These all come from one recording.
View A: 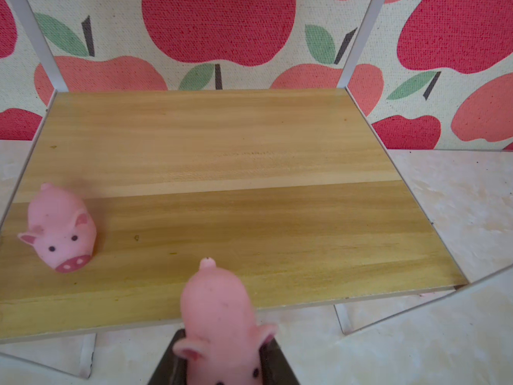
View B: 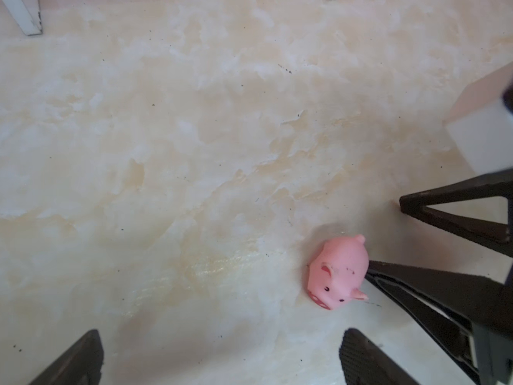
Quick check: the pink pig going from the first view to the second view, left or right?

right

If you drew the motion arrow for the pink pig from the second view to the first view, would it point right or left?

left

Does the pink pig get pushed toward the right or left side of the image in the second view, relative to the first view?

right

